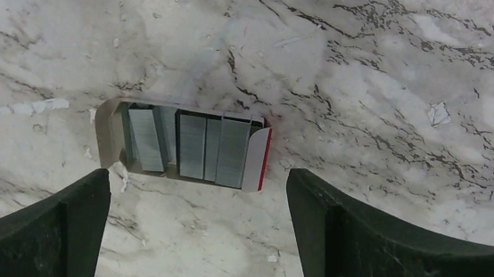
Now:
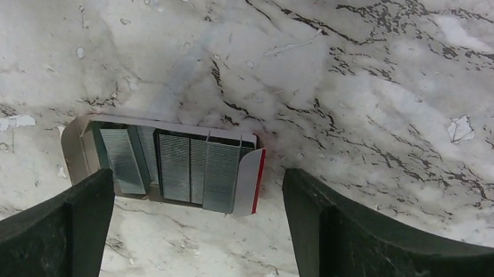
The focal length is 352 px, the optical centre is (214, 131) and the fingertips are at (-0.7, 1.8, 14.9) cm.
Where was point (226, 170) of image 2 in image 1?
[237, 148]
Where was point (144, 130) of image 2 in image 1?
[167, 110]
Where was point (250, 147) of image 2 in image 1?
[258, 126]
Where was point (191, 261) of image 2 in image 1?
[199, 242]
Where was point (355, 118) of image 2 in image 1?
[349, 103]
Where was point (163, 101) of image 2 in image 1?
[184, 86]
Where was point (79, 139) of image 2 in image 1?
[109, 119]
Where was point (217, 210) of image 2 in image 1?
[227, 186]
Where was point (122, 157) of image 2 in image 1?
[146, 135]
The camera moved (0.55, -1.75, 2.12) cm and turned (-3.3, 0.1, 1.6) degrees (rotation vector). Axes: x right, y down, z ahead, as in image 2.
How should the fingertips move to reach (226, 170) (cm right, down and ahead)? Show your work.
Match in image 1: (237, 148)
Lens distortion: small
With the camera's turn undone = (237, 148) rotated by (3.3, -0.1, -1.6) degrees = (237, 127)
Shift in y = 127 - 170 = -43 px
Pixels from centre = 127 - 131 = -4 px
Depth = (focal length * move down - pixels from centre * move ahead) / shift = (352 * (-1.75) - (-4) * 2.12) / (-43) = (-616 - (-8.48)) / (-43) = -607.52 / (-43) = 14.1 cm
Right of the camera = (x - centre x) * depth / focal length = (226 - 214) * 14.1 / 352 = 0.5 cm
Down from the camera = (y - centre y) * depth / focal length = (170 - 131) * 14.1 / 352 = 1.6 cm
Offset = (right, down, depth) - fingertips = (0.5, 1.6, 14.1) - (-0.7, 1.8, 14.9) = (1.2, -0.2, -0.8) cm
If I closed now, would that point be between the fingertips? yes
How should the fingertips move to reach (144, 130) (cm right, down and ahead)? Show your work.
Match in image 1: (167, 110)
Lens distortion: small
With the camera's turn undone = (167, 110) rotated by (3.3, -0.1, -1.6) degrees = (165, 91)
Shift in y = 91 - 130 = -39 px
Pixels from centre = 91 - 131 = -40 px
Depth = (focal length * move down - pixels from centre * move ahead) / shift = (352 * (-1.75) - (-40) * 2.12) / (-39) = (-616 - (-84.8)) / (-39) = -531.2 / (-39) = 13.6 cm
Right of the camera = (x - centre x) * depth / focal length = (144 - 214) * 13.6 / 352 = -2.7 cm
Down from the camera = (y - centre y) * depth / focal length = (130 - 131) * 13.6 / 352 = 0.0 cm
Offset = (right, down, depth) - fingertips = (-2.7, 0.0, 13.6) - (-0.7, 1.8, 14.9) = (-2.0, -1.8, -1.3) cm
If I closed now, would that point be between the fingertips? no
